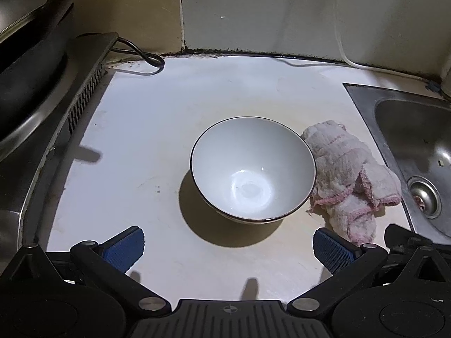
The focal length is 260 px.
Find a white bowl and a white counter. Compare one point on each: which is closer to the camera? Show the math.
White bowl: at (253, 169), depth ≈ 29.5 cm
White counter: at (149, 139), depth ≈ 33.6 cm
Comparison: 29.5 < 33.6
Closer to the camera: white bowl
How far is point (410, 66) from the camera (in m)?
0.488
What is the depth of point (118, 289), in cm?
6.6
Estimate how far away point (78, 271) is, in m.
0.078
